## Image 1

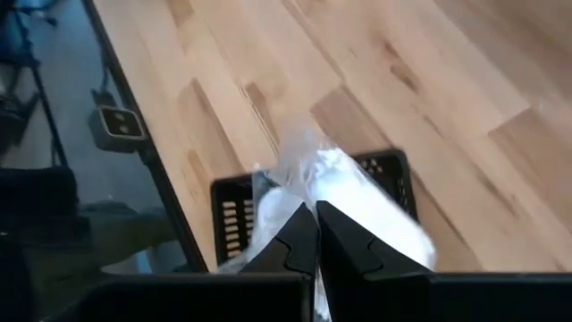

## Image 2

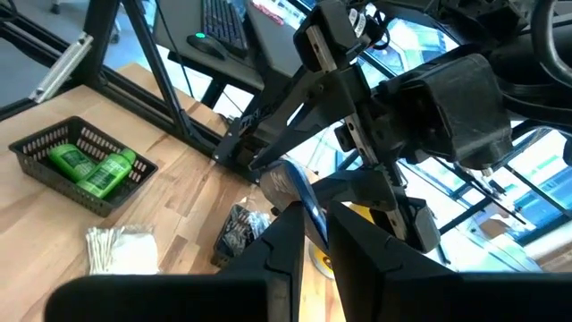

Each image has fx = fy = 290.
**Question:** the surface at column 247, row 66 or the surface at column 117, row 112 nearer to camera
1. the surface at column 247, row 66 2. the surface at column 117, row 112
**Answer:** 2.

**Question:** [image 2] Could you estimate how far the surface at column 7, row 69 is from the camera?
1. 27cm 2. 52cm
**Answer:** 2.

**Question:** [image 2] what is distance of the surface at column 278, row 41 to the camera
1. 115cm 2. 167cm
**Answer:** 1.

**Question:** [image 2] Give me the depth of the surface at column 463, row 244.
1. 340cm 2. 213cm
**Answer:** 1.

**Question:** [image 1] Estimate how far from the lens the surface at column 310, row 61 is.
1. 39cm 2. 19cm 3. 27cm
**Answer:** 3.

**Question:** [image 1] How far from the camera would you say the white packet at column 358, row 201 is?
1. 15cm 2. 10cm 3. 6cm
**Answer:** 1.

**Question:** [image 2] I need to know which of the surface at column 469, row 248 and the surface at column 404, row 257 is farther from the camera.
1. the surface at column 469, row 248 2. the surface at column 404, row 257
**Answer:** 1.

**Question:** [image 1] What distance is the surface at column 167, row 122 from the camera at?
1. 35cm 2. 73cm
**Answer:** 1.

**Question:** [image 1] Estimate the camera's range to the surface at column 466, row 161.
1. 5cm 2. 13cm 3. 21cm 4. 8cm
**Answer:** 3.

